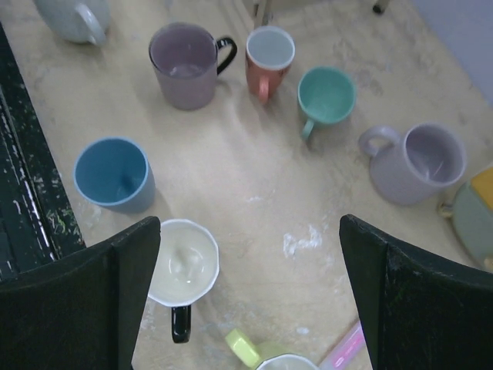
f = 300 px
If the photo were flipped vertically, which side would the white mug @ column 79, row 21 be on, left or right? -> left
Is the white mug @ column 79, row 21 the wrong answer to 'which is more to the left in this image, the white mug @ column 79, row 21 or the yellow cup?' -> no
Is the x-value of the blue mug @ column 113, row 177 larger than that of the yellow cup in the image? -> no
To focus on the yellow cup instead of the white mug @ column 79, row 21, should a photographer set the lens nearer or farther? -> nearer
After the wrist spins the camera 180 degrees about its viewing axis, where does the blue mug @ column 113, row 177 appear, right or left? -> right
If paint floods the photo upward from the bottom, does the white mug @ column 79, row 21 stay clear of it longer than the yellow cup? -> yes
